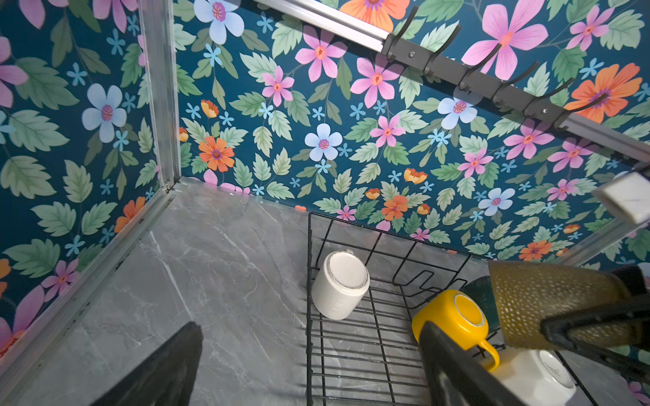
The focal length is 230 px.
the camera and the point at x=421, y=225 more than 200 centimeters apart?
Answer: No.
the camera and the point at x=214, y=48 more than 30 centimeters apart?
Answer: Yes.
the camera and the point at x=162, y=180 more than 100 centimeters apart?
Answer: No.
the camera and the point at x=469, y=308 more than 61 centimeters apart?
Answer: No.
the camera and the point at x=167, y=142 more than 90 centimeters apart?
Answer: No.
